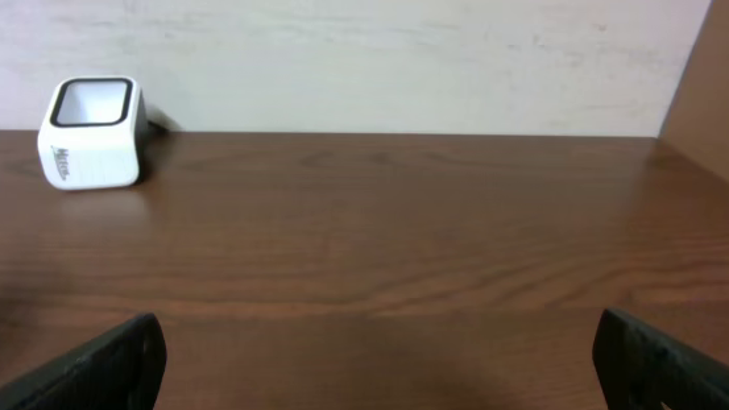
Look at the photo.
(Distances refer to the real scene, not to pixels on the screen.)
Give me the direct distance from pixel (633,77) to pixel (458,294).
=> 48.0cm
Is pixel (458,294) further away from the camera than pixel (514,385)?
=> yep
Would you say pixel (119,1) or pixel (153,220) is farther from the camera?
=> pixel (119,1)
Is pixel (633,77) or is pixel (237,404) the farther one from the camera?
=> pixel (633,77)
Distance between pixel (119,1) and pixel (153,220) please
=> 28.4cm
